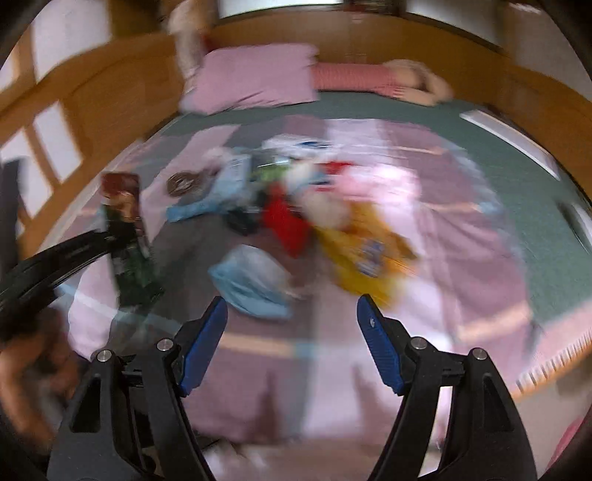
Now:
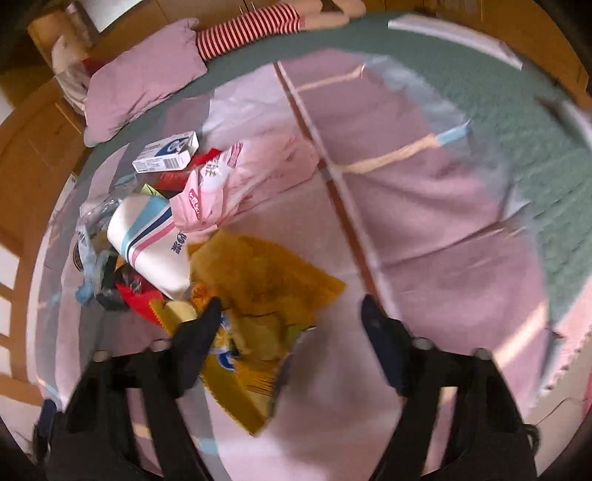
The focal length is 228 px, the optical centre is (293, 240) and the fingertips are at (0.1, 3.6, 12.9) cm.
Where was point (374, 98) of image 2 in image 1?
[447, 172]
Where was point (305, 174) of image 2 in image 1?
[410, 199]
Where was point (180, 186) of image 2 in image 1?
[331, 171]
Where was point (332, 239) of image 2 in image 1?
[421, 236]
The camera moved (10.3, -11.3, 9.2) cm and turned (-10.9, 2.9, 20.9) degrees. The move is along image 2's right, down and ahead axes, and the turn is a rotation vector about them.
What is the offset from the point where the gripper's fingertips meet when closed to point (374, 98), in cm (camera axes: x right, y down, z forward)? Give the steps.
Same point in image 1: (447, 172)
Lens distortion: too large to triangulate
Depth ~ 24.3 cm
Right of the camera ~ 10.6 cm
Down from the camera ~ -18.5 cm
From the fingertips = (right, down, depth) - fingertips = (10.6, -18.5, 24.3) - (0.1, 3.6, 12.9) = (10.5, -22.1, 11.4) cm
Would closing now pinch that exact spot? no
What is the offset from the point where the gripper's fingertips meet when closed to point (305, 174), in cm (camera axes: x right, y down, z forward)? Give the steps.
Same point in image 1: (410, 199)
Lens distortion: too large to triangulate
Depth ~ 19.9 cm
Right of the camera = (x - centre x) * depth / focal length = (305 - 293) * 19.9 / 228 = 1.0 cm
Down from the camera = (y - centre y) * depth / focal length = (174 - 240) * 19.9 / 228 = -5.8 cm
From the fingertips = (right, down, depth) - fingertips = (1.0, -5.8, 19.9) - (0.1, 3.6, 12.9) = (0.9, -9.4, 7.0) cm
Would closing now pinch that exact spot? no
